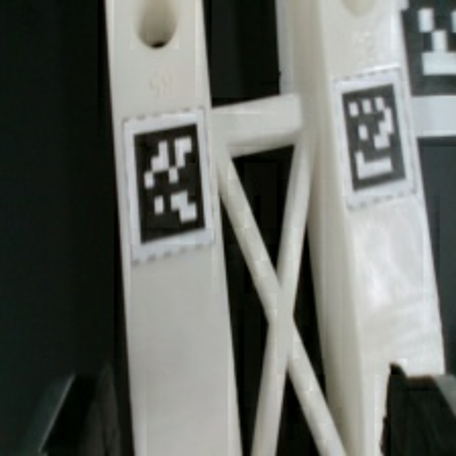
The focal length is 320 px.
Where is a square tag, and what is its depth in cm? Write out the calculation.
Position in the image: (169, 204)
Endpoints: (129, 188), (209, 183)
Apparent span = √((209 - 129)² + (188 - 183)²) = 80 px
Real span ≈ 2.3 cm
Depth = focal length · real span / apparent span = 320 · 2.3 / 80 = 9.2 cm
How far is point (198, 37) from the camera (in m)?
0.101
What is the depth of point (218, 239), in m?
0.096
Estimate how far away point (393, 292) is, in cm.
10.4
